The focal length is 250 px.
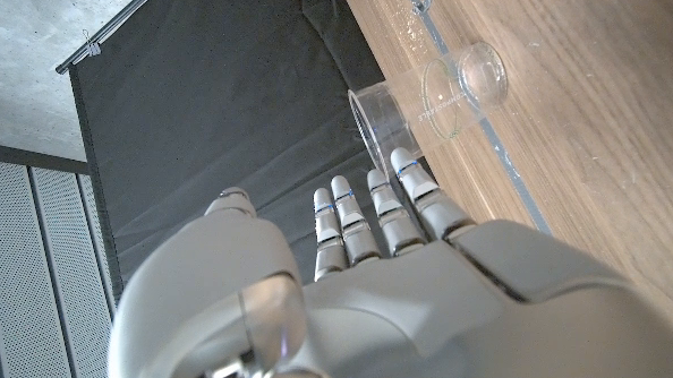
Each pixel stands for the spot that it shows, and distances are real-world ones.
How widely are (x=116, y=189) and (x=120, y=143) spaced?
13.1 centimetres

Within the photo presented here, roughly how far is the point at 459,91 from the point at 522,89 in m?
0.046

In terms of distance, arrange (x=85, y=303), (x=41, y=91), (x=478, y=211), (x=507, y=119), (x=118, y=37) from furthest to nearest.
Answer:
(x=85, y=303) → (x=41, y=91) → (x=118, y=37) → (x=478, y=211) → (x=507, y=119)

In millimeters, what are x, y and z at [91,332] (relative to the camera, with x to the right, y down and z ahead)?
(-1082, 581, 1043)

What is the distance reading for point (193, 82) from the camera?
0.710 meters

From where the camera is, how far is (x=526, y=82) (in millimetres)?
205

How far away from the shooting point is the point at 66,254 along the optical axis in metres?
1.111

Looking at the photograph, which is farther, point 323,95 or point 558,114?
point 323,95

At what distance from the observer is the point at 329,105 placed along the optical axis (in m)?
0.611

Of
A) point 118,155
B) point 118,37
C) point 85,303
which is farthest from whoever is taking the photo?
point 85,303

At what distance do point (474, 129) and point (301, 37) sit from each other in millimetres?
519

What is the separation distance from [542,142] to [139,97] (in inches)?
37.58

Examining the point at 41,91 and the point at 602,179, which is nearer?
the point at 602,179

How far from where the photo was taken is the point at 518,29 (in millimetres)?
193

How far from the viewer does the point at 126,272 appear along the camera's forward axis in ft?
2.143

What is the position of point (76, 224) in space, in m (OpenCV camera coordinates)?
(-1.312, 0.166, 1.206)

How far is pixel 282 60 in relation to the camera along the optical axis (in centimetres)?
65.7

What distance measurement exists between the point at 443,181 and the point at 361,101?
0.332 meters

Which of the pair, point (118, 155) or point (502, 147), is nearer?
point (502, 147)

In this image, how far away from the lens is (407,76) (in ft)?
0.762

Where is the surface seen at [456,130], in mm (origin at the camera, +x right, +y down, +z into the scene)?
(107, -48, 234)

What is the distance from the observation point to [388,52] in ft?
1.591

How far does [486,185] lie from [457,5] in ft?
0.645
